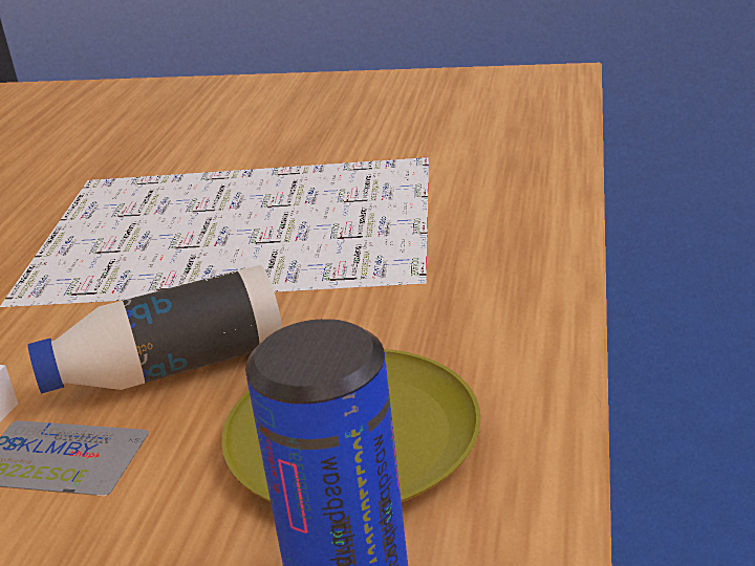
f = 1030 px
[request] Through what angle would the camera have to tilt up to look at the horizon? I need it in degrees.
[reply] About 30°
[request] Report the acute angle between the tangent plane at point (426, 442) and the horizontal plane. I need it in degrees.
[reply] About 0°
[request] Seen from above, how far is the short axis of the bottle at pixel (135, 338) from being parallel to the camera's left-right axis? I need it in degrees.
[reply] About 72°
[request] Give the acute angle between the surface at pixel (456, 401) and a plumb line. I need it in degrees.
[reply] About 66°
